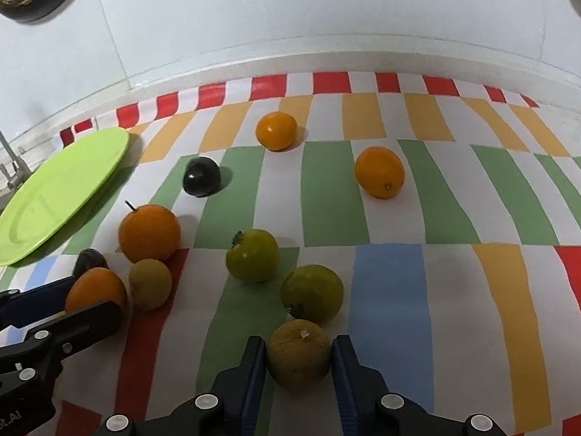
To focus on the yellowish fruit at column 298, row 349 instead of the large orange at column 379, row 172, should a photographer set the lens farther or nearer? nearer
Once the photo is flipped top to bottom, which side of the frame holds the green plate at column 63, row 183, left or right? left
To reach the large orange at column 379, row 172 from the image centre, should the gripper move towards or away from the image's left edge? away from
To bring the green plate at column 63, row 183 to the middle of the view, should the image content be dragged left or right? right
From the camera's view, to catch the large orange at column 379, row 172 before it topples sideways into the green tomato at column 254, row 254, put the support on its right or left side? left
